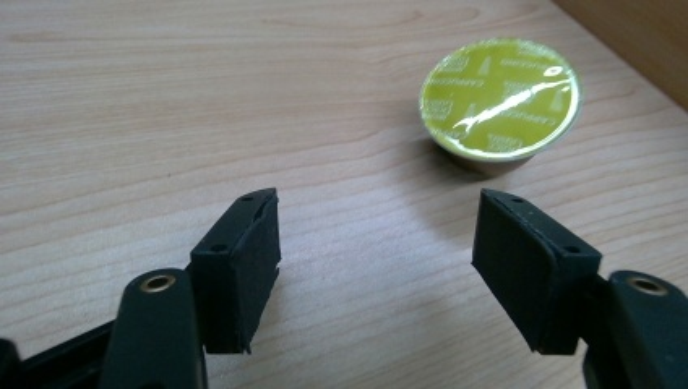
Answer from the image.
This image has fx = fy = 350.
Range to the green foil-topped capsule at <498, 98>? A rough figure will do.
12 cm
Range to the table at <163, 98>? A rough figure will do.
16 cm
Range to pixel <443, 268>? A rough figure will do.
12 cm
Range to pixel <510, 336>? A rough figure will do.
11 cm
Range to pixel <278, 346>? A rough figure will do.
10 cm
Range to pixel <17, 198>? A rough figure will do.
12 cm
Give me the depth of pixel <57, 47>. A rough figure will do.
17 cm
How far is pixel <632, 248> from where the picture was taken? A rough figure will do.
14 cm
